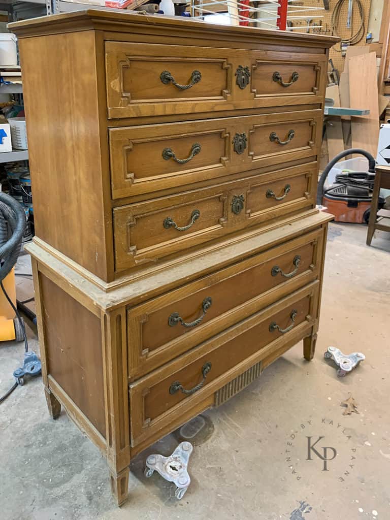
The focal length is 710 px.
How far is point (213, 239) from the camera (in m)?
3.081
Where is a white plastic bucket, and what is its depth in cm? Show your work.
Location: (18, 133)
Edge pixels: (16, 117), (21, 149)
Span in the image = sqrt((21 - 16)**2 + (149 - 117)**2) = 32 px
Real span ~ 19.9 cm
Distance = focal length * real span / span in the image = 710 * 19.9 / 32 = 441.5 cm
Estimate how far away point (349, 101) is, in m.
6.416
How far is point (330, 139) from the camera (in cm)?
651.8
